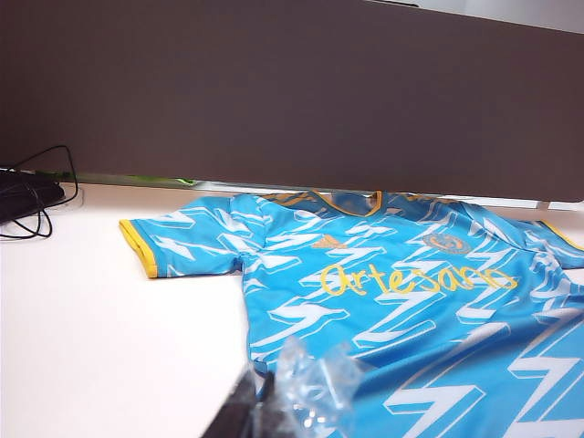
Q: Find the distance between the jersey at x=392, y=302 and the camera.
(A) 47.8 cm
(B) 76.1 cm
A: (A) 47.8 cm
Q: Is the spot at x=126, y=55 located more distant from the camera compared to the spot at x=513, y=348?
(A) No
(B) Yes
A: (B) Yes
Q: Guess how far the spot at x=232, y=48 is from the lens.
(A) 139.6 cm
(B) 303.6 cm
(C) 64.2 cm
A: (C) 64.2 cm
Q: I need the actual distance from the spot at x=405, y=135 to the jersey at x=392, y=302, not the on-screen one.
(A) 37.9 cm
(B) 17.8 cm
A: (A) 37.9 cm
Q: Is the spot at x=199, y=149 more than 50 cm from where the picture was taken?
(A) Yes
(B) No
A: (A) Yes
Q: So how far away from us is the spot at x=79, y=17 in this picture?
(A) 27.1 cm
(B) 285.9 cm
(C) 59.4 cm
(D) 130.3 cm
A: (C) 59.4 cm
Q: What's the camera's distance to the spot at x=376, y=306?
(A) 99.1 cm
(B) 46.8 cm
A: (B) 46.8 cm
Q: Measure how far the spot at x=376, y=306 and the spot at x=126, y=55 are from each other.
(A) 95.6 cm
(B) 14.8 cm
(C) 27.6 cm
(D) 51.4 cm
A: (D) 51.4 cm
